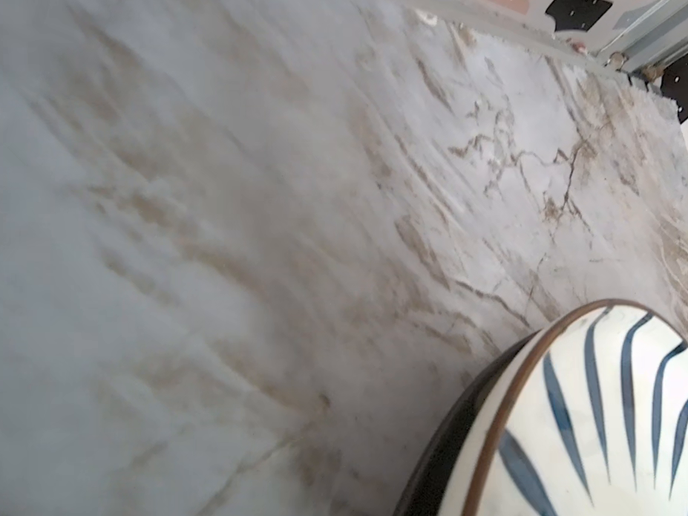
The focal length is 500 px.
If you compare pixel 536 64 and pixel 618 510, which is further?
pixel 536 64

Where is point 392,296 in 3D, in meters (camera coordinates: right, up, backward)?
(0.016, -0.012, -0.152)

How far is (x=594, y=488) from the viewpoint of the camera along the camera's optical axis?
14.7 cm

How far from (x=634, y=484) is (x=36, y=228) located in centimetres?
18.7

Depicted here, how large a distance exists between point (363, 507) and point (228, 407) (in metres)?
0.04

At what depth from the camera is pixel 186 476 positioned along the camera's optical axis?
11.2 cm

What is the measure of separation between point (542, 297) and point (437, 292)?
0.185 ft

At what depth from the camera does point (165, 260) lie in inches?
4.97

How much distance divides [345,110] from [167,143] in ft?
0.18

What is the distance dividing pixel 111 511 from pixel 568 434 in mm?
121

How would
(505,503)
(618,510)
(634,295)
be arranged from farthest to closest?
(634,295), (618,510), (505,503)

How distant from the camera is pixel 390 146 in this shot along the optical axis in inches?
6.80

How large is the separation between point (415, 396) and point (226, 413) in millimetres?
53

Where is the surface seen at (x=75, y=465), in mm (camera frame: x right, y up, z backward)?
(-48, -37, -105)

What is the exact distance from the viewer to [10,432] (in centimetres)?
10.3

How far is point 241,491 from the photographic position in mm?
115

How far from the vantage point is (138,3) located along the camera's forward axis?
14.6cm

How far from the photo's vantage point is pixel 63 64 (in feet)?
0.43

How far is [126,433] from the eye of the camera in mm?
111

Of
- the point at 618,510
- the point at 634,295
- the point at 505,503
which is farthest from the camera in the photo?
the point at 634,295

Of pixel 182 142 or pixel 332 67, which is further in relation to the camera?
pixel 332 67

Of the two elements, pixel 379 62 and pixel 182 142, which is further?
pixel 379 62

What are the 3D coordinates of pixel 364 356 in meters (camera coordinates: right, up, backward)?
(0.007, -0.026, -0.141)
